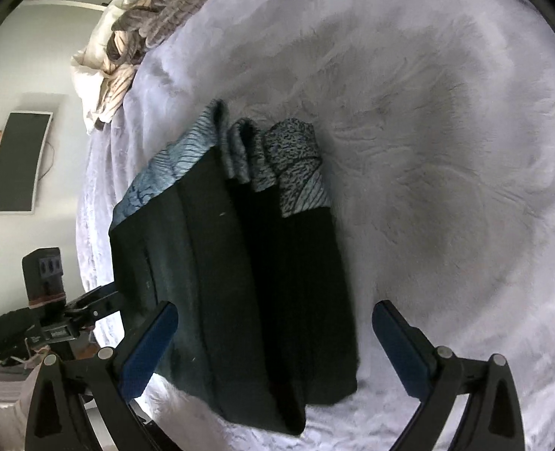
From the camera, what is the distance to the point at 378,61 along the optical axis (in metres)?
0.094

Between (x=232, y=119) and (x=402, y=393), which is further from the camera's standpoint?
(x=232, y=119)

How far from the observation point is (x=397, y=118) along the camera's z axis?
3.61 inches

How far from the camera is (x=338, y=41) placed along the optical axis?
10.8 centimetres

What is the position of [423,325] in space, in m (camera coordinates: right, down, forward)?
(0.075, 0.050, 0.093)

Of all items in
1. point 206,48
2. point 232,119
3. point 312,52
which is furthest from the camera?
point 206,48

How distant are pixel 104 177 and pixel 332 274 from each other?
1.694 feet

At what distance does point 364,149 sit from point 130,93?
501mm

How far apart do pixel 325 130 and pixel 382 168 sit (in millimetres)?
37

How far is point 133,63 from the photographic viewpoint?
1.234ft

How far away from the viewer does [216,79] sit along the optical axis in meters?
0.173

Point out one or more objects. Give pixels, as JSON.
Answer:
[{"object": "pants", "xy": [243, 281]}, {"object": "dark screen", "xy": [16, 164]}]

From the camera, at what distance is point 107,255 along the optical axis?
0.379m

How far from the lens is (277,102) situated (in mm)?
133

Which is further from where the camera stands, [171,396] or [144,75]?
[144,75]

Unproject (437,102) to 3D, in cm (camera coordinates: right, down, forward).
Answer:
(7.5, -5.9, 7.9)

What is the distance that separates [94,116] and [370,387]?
0.843 m

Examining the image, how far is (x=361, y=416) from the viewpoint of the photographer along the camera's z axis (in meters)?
0.103
